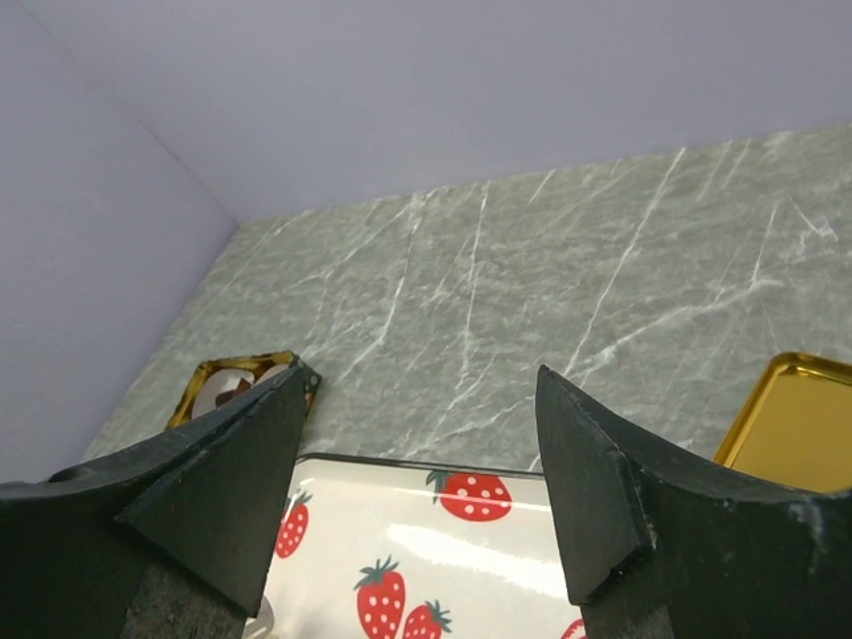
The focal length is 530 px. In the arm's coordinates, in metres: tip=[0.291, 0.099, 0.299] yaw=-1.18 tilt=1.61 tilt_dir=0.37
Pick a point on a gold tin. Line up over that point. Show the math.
Gold tin: at (788, 438)
Going straight down, the gripper lands at: (637, 611)
Offset right in the picture ≈ 0.126 m
Offset up in the picture ≈ 0.092 m
Picture right, in the arm's axes = (cos(yaw), sin(yaw)) = (cos(-1.18), sin(-1.18)) = (0.381, -0.925)
Picture up, in the arm's axes = (-sin(yaw), cos(yaw)) = (0.925, 0.381)
Move = offset right × picture right + offset up × picture up = 0.126 × (0.381, -0.925) + 0.092 × (0.925, 0.381) = (0.133, -0.081) m
Goal = tip + move = (0.291, 0.099) + (0.133, -0.081) = (0.424, 0.018) m
Length of the move = √(0.133² + (-0.081)²) = 0.156 m
Lined up before moving (within 0.02 m)? 0.156 ≥ 0.02, so no
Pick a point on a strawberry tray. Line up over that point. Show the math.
Strawberry tray: at (406, 551)
Going straight down, the gripper lands at: (637, 611)
Offset right in the picture ≈ -0.174 m
Offset up in the picture ≈ 0.063 m
Picture right, in the arm's axes = (cos(yaw), sin(yaw)) = (cos(-1.18), sin(-1.18)) = (0.381, -0.925)
Picture up, in the arm's axes = (-sin(yaw), cos(yaw)) = (0.925, 0.381)
Move = offset right × picture right + offset up × picture up = -0.174 × (0.381, -0.925) + 0.063 × (0.925, 0.381) = (-0.008, 0.185) m
Goal = tip + move = (0.291, 0.099) + (-0.008, 0.185) = (0.283, 0.284) m
Length of the move = √((-0.008)² + 0.185²) = 0.185 m
Lined up before moving (within 0.02 m)? 0.185 ≥ 0.02, so no
